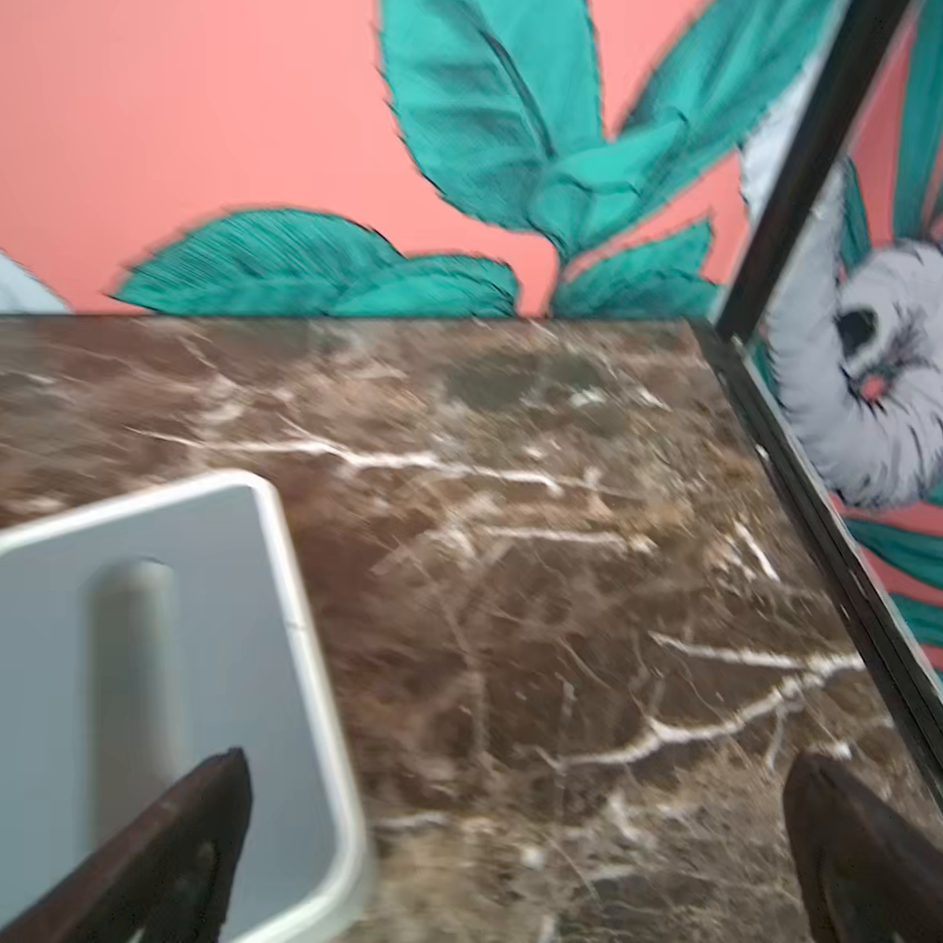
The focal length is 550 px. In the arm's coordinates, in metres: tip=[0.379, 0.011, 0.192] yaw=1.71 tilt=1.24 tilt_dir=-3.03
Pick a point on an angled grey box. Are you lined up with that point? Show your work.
Angled grey box: pixel (118, 683)
Going straight down, the gripper lands at: (479, 926)
Offset right in the picture ≈ -0.140 m
Offset up in the picture ≈ 0.058 m
Picture right, in the arm's axes = (cos(yaw), sin(yaw)) = (cos(1.71), sin(1.71)) = (-0.139, 0.990)
Picture up, in the arm's axes = (-sin(yaw), cos(yaw)) = (-0.990, -0.139)
Move = offset right · picture right + offset up · picture up = -0.140 · (-0.139, 0.990) + 0.058 · (-0.990, -0.139) = (-0.038, -0.147) m
Target = tip + move = (0.379, 0.011) + (-0.038, -0.147) = (0.341, -0.136) m
Distance to move = √((-0.038)² + (-0.147)²) = 0.152 m
Lined up (within 0.02 m)? 0.152 ≥ 0.02, so no
